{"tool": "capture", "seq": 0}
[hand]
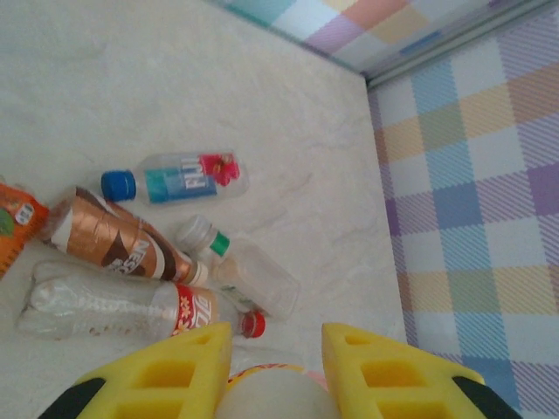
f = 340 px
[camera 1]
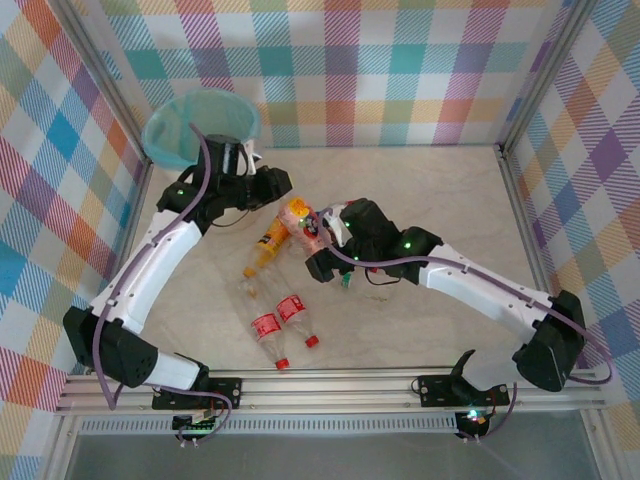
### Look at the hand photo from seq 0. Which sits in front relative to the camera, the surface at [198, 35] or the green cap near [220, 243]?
the green cap near [220, 243]

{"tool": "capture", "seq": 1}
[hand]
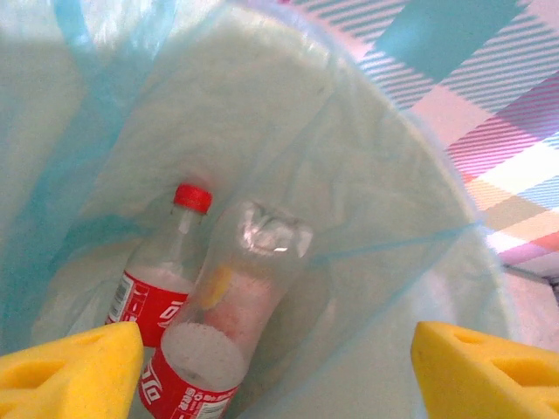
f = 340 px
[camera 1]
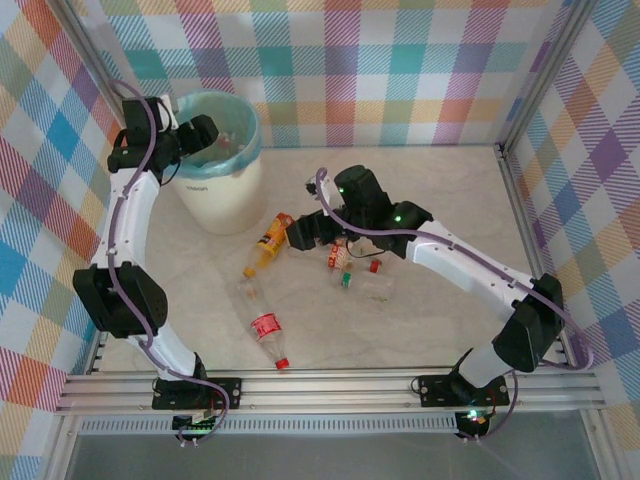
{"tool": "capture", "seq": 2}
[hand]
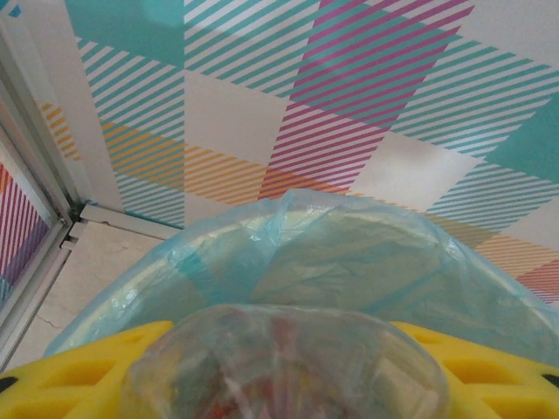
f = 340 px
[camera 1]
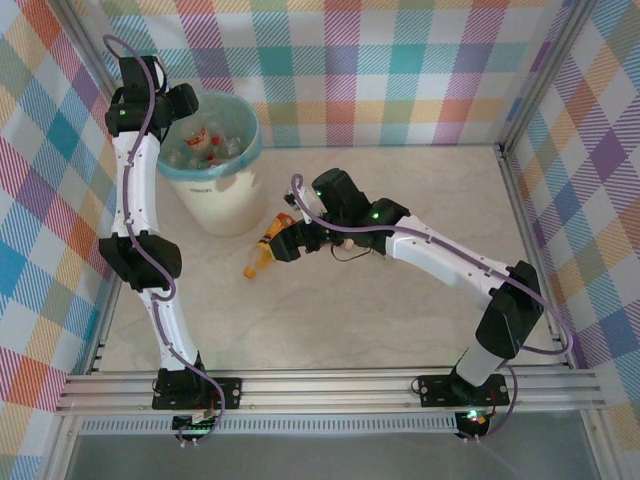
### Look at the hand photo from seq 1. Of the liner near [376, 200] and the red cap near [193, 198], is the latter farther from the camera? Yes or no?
yes

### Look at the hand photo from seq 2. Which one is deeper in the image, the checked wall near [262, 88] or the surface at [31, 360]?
the surface at [31, 360]

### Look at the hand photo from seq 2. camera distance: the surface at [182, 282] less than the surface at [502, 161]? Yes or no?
yes

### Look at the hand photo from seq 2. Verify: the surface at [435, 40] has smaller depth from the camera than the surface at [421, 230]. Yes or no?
no

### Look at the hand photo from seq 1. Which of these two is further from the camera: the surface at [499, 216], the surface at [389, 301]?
the surface at [499, 216]

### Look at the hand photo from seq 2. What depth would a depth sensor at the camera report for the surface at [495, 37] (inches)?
roughly 8.3 inches

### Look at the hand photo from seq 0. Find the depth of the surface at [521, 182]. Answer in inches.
roughly 25.0 inches

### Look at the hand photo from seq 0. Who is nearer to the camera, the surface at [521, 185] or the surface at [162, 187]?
the surface at [162, 187]

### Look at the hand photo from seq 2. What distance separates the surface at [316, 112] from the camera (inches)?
roughly 11.2 inches

